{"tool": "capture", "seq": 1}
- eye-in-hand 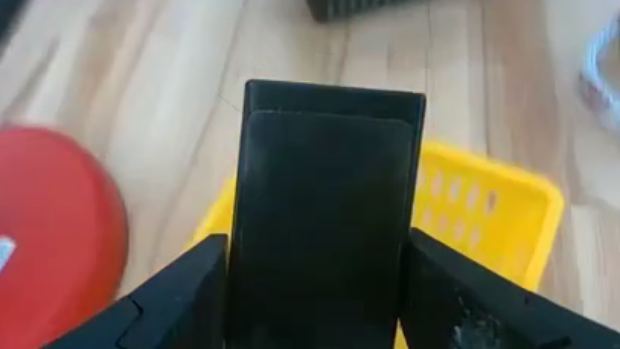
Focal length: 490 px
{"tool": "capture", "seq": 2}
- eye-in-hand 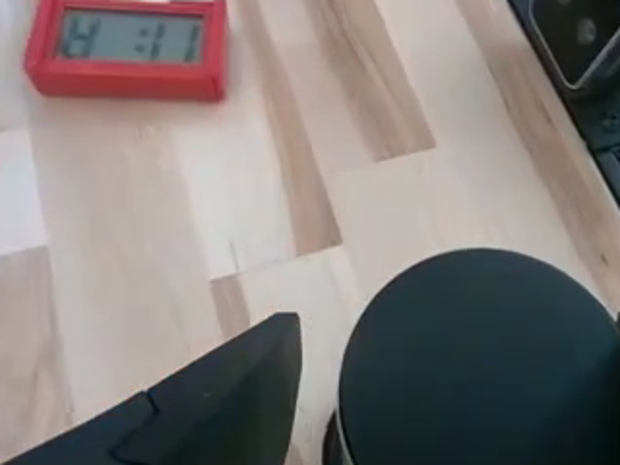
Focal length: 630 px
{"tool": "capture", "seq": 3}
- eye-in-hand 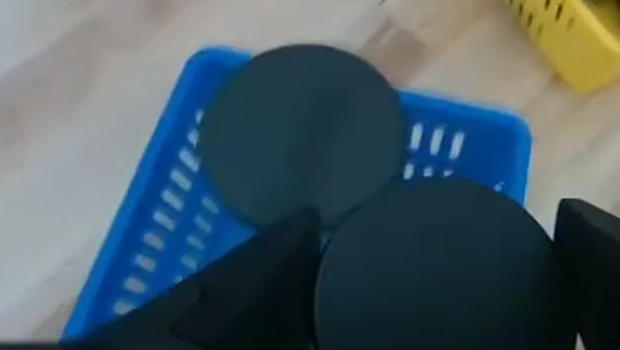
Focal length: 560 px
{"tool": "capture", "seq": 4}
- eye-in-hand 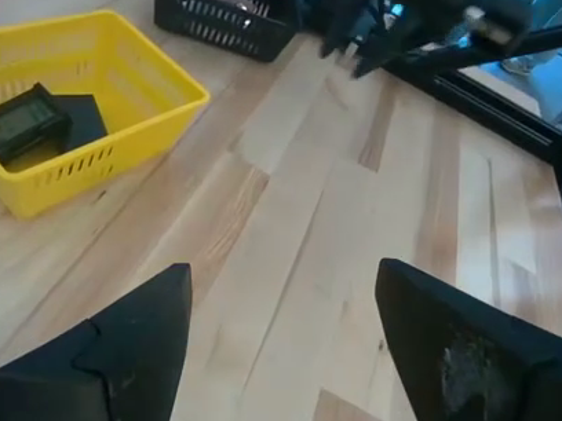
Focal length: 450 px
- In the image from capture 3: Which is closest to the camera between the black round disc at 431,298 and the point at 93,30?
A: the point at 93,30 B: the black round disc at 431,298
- B
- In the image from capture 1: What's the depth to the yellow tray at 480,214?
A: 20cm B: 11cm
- A
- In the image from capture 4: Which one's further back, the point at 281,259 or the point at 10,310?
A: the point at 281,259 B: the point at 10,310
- A
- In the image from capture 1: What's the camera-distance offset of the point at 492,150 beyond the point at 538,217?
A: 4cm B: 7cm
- B
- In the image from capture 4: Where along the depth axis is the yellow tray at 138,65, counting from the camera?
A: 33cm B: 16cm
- A
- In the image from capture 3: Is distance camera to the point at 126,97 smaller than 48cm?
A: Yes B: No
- A
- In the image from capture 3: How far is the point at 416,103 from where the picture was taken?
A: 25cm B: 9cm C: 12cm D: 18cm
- D
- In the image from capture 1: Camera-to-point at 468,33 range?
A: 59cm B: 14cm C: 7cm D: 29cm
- D
